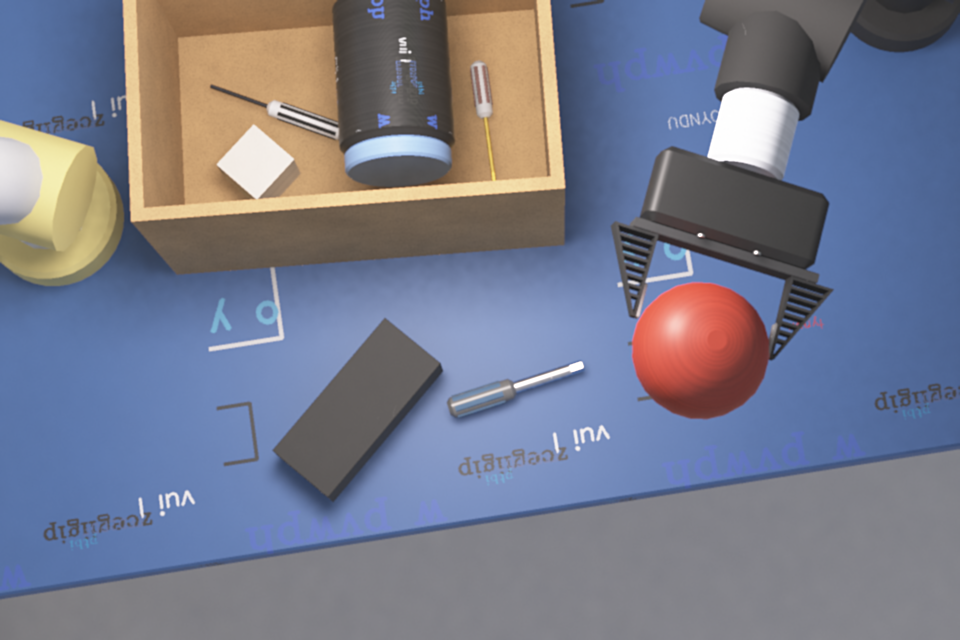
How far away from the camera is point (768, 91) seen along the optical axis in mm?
1160

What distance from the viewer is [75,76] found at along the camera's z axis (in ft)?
5.20

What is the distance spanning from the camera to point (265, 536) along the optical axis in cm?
150.9

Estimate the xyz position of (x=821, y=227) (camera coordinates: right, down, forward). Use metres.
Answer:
(0.197, -0.053, 1.158)

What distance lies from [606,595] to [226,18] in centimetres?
104.5

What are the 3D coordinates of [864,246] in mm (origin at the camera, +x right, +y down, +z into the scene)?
(294, -56, 1534)

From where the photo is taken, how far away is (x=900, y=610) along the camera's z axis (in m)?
2.35

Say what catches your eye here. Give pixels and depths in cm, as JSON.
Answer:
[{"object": "block", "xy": [358, 409], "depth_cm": 148.8}, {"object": "screwdriver", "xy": [505, 390], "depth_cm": 150.6}]

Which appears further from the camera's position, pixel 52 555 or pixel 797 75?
pixel 52 555

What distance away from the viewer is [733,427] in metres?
1.51

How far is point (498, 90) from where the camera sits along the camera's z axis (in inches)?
61.68

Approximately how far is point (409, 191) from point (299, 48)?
25.3 cm

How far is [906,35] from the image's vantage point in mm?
1530

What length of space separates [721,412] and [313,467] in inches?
17.42

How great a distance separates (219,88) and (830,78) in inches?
18.76

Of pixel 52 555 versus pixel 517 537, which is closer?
pixel 52 555

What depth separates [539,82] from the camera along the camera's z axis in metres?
1.57

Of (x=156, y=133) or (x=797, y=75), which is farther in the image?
(x=156, y=133)
